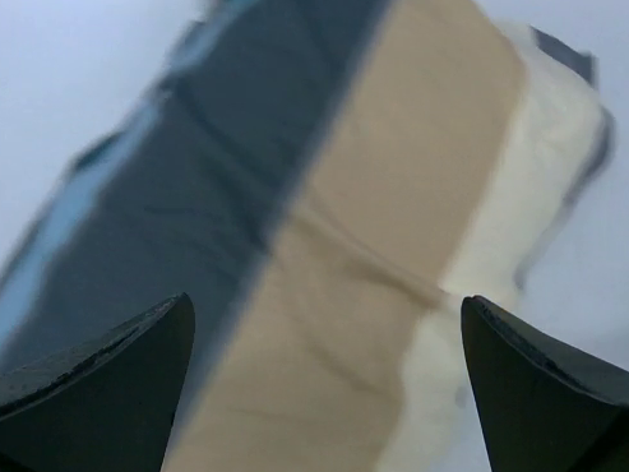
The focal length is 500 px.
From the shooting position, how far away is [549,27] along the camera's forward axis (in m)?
0.530

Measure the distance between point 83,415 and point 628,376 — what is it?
9.5 centimetres

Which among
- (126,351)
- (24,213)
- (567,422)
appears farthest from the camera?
(24,213)

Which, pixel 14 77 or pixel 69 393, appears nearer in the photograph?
pixel 69 393

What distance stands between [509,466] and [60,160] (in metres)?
0.459

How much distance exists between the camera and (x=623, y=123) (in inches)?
20.04

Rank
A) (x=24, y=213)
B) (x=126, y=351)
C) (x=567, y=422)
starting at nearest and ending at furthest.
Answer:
(x=567, y=422) → (x=126, y=351) → (x=24, y=213)

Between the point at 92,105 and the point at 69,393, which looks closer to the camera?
the point at 69,393

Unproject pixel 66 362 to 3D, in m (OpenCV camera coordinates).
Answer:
(-0.047, 0.024, 0.097)

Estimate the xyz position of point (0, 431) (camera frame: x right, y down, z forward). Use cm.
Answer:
(-4.2, 2.7, 6.9)

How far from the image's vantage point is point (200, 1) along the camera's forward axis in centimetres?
50.2

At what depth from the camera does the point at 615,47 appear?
1.740 feet

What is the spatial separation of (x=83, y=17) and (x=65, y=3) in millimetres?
22

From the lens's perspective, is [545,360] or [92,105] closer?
[545,360]

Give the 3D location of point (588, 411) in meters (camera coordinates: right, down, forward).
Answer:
(0.040, 0.026, 0.070)

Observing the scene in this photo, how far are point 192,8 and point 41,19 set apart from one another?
13.8cm

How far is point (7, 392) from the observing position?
3.20 inches

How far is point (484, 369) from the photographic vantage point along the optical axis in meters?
0.126

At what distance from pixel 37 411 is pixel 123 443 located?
0.032 metres

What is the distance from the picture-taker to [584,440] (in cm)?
7.2

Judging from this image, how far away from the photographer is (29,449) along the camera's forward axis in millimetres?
75

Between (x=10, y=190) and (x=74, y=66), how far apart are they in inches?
5.01

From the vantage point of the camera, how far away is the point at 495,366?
11.5cm
